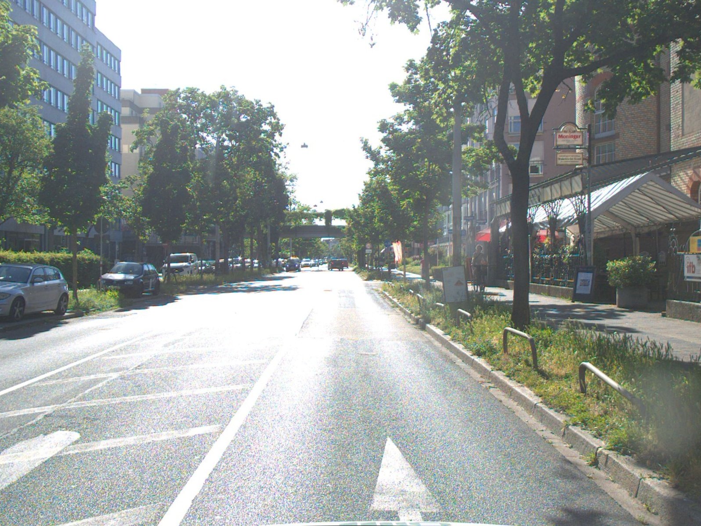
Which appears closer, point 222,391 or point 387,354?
point 222,391

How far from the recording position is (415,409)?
24.7 feet

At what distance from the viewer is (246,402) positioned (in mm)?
7688

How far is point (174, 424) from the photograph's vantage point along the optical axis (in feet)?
21.2

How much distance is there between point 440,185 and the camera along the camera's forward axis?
2308cm

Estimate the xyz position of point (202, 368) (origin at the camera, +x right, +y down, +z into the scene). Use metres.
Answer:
(-2.11, 1.43, 10.15)

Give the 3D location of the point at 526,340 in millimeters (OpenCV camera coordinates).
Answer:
(2645, 1101, 10578)

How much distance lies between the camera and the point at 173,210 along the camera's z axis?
35816 mm

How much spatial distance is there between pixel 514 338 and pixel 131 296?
2287 cm

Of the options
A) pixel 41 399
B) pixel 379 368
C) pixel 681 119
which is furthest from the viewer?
pixel 681 119

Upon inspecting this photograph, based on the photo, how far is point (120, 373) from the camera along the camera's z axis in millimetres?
9504

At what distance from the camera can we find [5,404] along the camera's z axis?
25.1 feet

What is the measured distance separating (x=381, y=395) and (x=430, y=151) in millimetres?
16273

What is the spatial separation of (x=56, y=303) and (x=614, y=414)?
17.6 meters

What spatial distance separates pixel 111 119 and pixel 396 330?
14228 mm

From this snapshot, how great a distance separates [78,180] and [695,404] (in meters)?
21.3

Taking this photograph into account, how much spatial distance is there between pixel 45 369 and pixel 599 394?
24.6ft

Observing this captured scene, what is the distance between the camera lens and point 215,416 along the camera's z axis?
23.0 feet

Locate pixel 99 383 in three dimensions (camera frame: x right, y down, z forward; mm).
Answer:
(-3010, 1382, 8534)

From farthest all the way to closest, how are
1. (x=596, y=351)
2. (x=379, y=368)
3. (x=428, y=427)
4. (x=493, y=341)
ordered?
(x=493, y=341) → (x=379, y=368) → (x=596, y=351) → (x=428, y=427)

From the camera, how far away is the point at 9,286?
60.0ft

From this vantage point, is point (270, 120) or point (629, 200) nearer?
point (629, 200)

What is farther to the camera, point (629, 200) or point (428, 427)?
point (629, 200)
